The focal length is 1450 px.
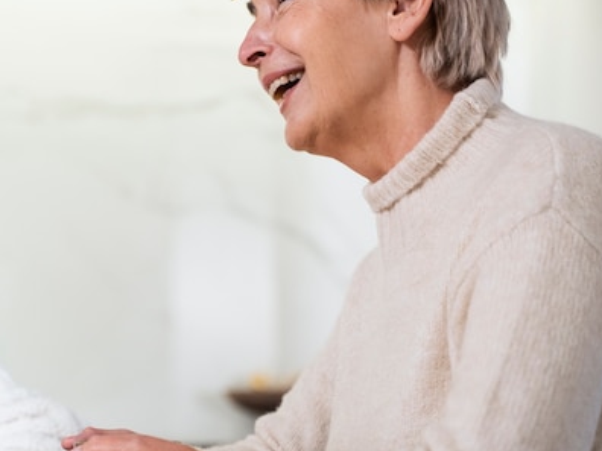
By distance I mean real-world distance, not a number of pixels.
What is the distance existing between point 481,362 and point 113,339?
7.54ft

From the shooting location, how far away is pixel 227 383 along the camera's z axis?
3453mm

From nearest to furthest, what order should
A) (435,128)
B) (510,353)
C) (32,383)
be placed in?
(510,353)
(435,128)
(32,383)

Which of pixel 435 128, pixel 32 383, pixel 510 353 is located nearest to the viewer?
pixel 510 353

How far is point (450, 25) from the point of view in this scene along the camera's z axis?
1635 millimetres

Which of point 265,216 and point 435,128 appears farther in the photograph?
point 265,216

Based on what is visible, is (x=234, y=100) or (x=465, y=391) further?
(x=234, y=100)

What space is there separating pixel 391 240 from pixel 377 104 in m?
0.16

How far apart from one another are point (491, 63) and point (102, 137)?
1.90 meters

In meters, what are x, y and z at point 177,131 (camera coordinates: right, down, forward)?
(-0.30, -0.22, 3.45)

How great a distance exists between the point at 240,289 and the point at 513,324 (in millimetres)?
2286

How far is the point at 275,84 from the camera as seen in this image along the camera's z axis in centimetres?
168

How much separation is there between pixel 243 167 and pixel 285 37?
1836 millimetres

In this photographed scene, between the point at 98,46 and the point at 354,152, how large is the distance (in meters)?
1.89

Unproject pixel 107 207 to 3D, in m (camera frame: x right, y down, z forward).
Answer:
(-0.46, -0.04, 3.43)

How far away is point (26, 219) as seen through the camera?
3.39m

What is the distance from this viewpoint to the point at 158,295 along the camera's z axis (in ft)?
11.3

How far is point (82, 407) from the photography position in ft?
11.2

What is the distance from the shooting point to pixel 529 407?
47.1 inches

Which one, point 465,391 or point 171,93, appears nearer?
point 465,391

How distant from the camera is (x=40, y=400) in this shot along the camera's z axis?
6.52 feet

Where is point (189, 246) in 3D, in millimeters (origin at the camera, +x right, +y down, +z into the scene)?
(-267, 51, 3465)

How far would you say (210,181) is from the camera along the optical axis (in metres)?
3.46
